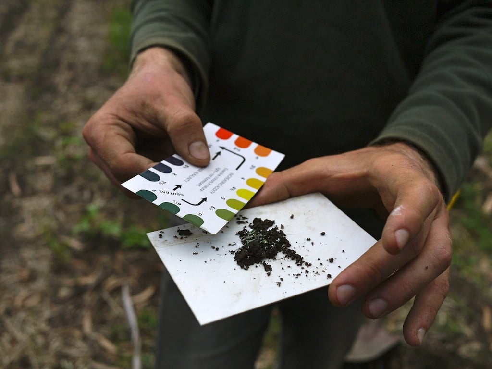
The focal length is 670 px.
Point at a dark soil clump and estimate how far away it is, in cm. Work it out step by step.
Position in the image: (263, 245)
Edge pixels: (230, 251), (309, 264)
Size in pixels = √((309 − 230)² + (264 − 251)²) = 80 px
Real size ≈ 5.6 cm
Distance from the camera = focal length × real size / size in pixels = 670 × 5.6 / 80 = 46.9 cm
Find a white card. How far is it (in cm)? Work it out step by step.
Position in the image: (253, 284)
Edge pixels: (172, 278), (371, 237)
Size in pixels = √((371 − 172)² + (278 − 237)²) = 203 px
Real size ≈ 13.8 cm
Distance from the camera = focal length × real size / size in pixels = 670 × 13.8 / 203 = 45.5 cm
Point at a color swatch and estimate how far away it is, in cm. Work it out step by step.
Position in the image: (209, 181)
Edge pixels: (145, 199), (283, 156)
Size in pixels = √((283 − 145)² + (199 − 156)²) = 145 px
Real size ≈ 10.6 cm
Distance from the camera = focal length × real size / size in pixels = 670 × 10.6 / 145 = 49.0 cm
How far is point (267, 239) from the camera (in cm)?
46.9
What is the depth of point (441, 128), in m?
0.504
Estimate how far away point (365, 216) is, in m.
0.570
